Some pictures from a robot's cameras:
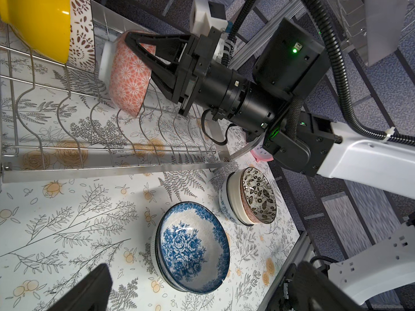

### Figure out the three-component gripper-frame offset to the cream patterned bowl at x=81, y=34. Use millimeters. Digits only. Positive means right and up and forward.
-145, 116, 210

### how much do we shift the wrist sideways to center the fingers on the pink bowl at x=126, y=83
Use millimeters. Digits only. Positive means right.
-92

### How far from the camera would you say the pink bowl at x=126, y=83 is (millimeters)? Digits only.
237

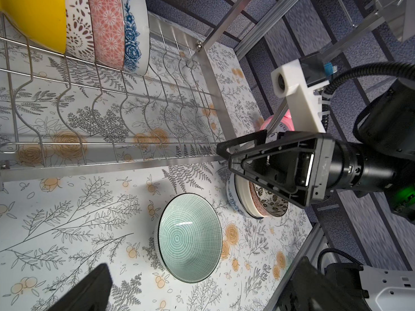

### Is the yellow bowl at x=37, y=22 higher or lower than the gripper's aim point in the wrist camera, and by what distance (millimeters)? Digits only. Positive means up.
124

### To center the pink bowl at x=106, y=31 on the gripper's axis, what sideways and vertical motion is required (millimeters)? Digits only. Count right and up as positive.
-118, 119

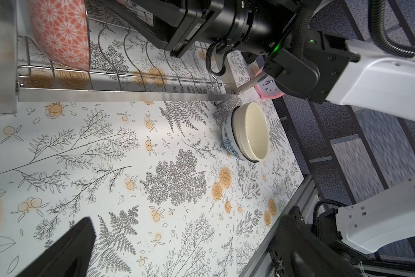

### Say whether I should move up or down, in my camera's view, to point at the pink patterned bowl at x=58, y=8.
up

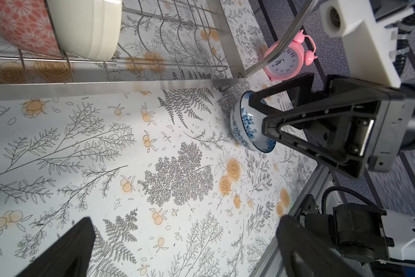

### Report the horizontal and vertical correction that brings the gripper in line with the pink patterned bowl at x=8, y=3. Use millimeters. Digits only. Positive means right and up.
-115, 95

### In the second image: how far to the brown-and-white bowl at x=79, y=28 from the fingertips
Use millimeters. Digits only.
273

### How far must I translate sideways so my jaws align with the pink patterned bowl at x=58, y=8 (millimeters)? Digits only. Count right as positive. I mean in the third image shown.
-104

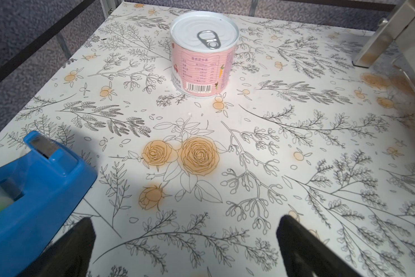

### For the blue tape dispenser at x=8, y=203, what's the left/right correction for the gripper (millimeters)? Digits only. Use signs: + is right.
-112

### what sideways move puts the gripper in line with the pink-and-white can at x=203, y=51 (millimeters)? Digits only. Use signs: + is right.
19

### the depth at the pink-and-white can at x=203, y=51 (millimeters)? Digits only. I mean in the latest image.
180

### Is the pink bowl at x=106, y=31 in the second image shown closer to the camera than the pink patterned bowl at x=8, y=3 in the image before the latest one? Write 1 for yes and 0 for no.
0

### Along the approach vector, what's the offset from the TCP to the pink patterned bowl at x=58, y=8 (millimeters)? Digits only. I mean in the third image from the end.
115

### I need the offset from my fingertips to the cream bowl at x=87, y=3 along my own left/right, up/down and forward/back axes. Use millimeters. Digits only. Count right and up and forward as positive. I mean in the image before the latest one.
-75, 96, 106

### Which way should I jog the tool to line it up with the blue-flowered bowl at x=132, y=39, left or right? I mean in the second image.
left

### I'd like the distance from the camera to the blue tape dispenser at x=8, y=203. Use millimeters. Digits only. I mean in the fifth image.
120

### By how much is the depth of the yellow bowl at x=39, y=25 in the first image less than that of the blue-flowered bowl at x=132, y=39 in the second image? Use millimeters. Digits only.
50

